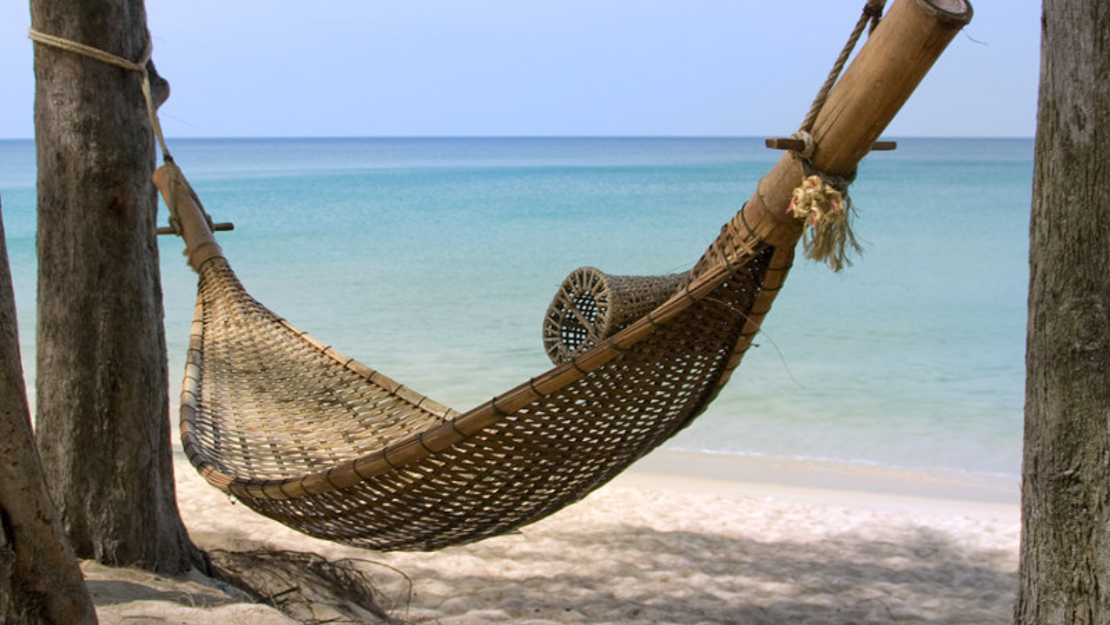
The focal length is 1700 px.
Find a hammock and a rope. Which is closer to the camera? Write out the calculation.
Hammock: pixel (589, 332), depth ≈ 375.5 cm
Rope: pixel (112, 64), depth ≈ 419.2 cm
Comparison: 375.5 < 419.2
Answer: hammock
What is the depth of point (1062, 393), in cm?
251.9
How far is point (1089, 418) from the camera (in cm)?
248.9
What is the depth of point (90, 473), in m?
4.189
